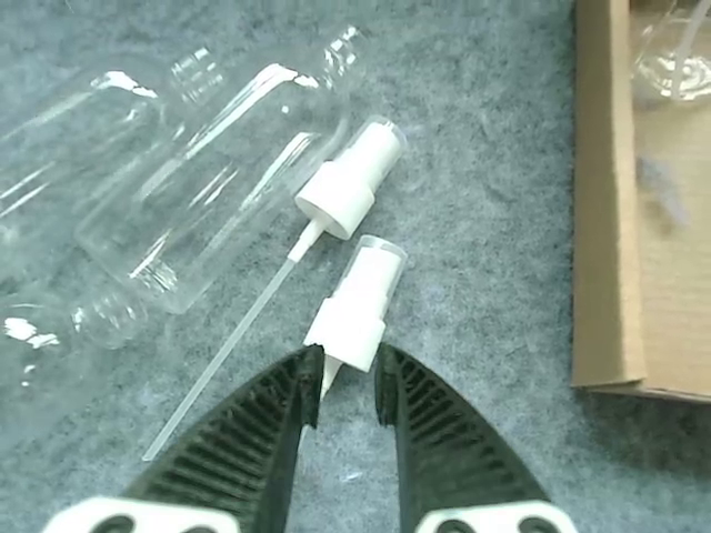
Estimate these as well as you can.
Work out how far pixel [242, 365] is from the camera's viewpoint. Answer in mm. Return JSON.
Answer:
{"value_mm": 172}
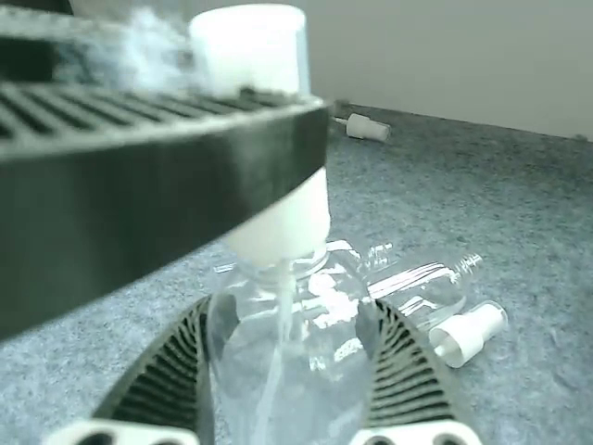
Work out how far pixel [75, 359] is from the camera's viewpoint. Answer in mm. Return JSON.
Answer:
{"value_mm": 242}
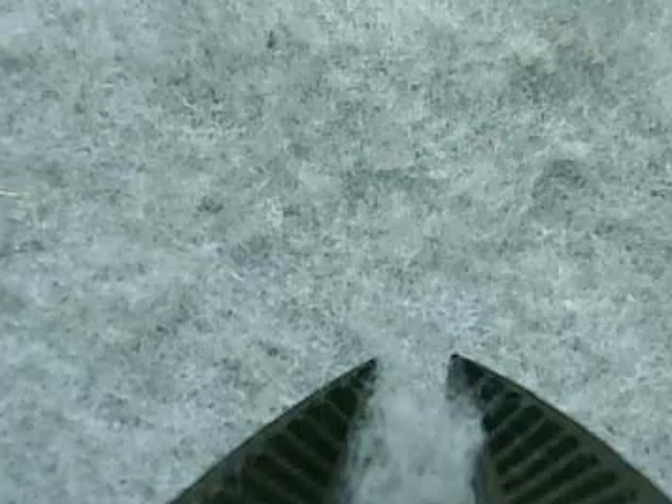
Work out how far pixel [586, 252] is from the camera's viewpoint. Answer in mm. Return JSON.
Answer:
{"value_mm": 132}
